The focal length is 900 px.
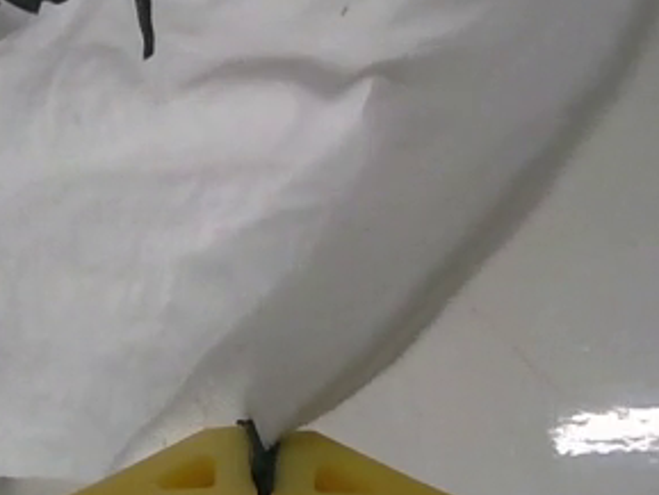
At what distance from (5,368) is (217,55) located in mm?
234

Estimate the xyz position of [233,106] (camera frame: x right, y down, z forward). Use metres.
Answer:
(-0.030, -0.044, 0.274)

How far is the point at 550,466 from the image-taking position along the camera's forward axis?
237 mm

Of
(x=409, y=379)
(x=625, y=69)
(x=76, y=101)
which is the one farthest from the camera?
(x=76, y=101)

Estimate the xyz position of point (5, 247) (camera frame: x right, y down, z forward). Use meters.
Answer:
(-0.147, 0.000, 0.399)

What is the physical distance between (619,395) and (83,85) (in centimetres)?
21.2

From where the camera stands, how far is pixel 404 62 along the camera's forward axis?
228mm

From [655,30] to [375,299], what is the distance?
4.29 inches

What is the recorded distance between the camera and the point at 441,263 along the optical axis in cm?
24.0

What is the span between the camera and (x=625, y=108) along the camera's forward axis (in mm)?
195

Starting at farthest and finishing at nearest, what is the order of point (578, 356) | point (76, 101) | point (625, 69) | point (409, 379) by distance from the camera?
point (76, 101) → point (409, 379) → point (578, 356) → point (625, 69)

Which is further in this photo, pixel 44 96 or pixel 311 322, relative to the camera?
pixel 44 96

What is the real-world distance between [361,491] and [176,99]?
229 mm

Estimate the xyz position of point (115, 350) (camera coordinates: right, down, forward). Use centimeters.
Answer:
(-8.6, 4.1, 36.0)

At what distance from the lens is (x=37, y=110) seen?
1.148 ft

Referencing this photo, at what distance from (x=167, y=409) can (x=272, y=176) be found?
0.122 m

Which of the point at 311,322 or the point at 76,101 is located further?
the point at 76,101

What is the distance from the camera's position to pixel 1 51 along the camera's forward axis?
1.168ft

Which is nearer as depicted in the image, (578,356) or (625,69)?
(625,69)

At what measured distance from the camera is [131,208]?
0.326 m

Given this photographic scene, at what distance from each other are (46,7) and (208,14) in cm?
9.1

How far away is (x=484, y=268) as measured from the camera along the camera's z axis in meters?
0.232

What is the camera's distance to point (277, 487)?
79 millimetres
